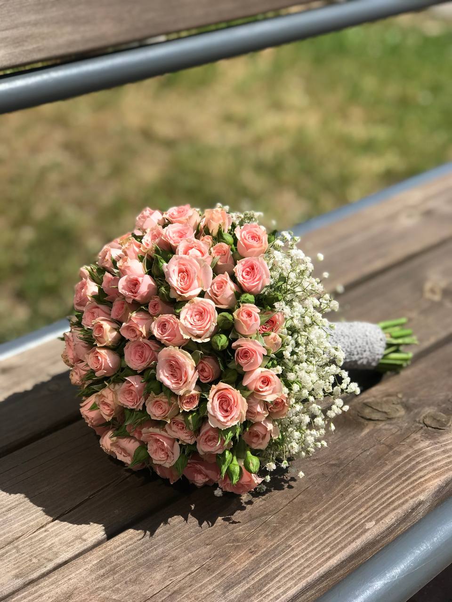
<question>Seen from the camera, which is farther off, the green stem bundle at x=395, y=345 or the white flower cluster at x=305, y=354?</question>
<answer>the green stem bundle</answer>
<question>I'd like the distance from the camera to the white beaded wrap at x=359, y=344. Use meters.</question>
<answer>0.989 m</answer>
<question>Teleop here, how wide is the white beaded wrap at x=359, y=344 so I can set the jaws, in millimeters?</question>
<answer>48 mm</answer>
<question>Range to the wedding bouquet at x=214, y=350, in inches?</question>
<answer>33.0 in</answer>
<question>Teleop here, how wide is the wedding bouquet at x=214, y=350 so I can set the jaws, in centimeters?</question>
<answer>21.6 cm</answer>
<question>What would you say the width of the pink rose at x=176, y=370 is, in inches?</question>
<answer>1.4 in</answer>
